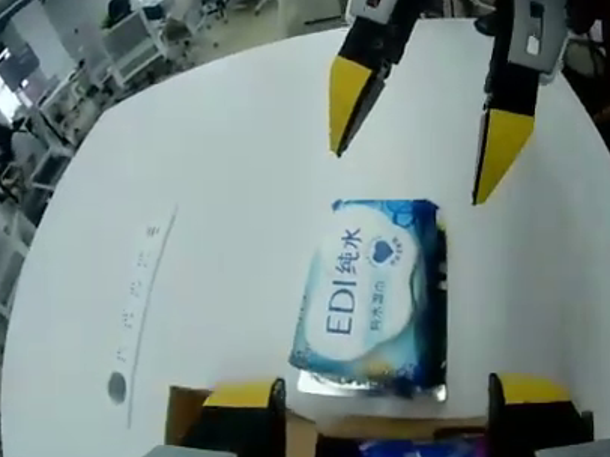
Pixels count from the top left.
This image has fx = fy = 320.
distance from camera to the surface at (445, 360) (cm)	21.6
the surface at (161, 166) camera distance (cm)	49.8
depth to the surface at (373, 71) (cm)	13.0
the surface at (477, 259) distance from lens (cm)	24.9
camera depth of the surface at (277, 27) (cm)	264.6
the surface at (317, 343) observed depth (cm)	20.3
depth reading for the surface at (241, 323) (cm)	29.6
the surface at (161, 166) to the surface at (317, 343) straight line (cm)	42.9
